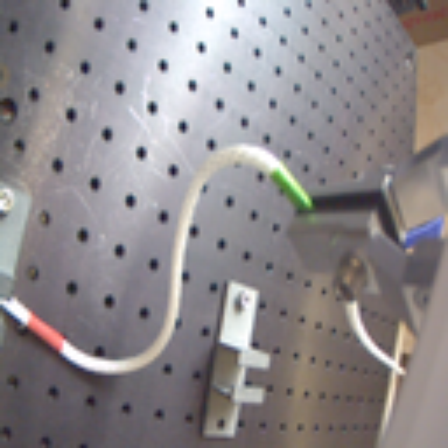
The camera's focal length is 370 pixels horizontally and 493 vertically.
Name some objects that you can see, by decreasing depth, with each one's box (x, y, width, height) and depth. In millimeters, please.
silver metal bracket: [203, 284, 67, 154], 261 mm
silver metal bracket: [0, 182, 32, 116], 180 mm

